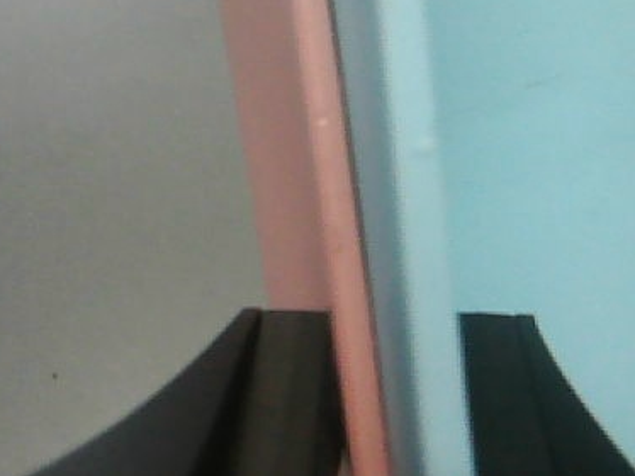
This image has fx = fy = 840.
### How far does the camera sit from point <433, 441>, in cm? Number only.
8.5

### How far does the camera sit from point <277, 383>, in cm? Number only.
10.0

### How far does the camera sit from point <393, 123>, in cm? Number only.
9.2

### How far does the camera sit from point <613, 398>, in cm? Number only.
19.2

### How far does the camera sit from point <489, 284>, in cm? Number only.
18.6

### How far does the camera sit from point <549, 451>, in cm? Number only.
8.4

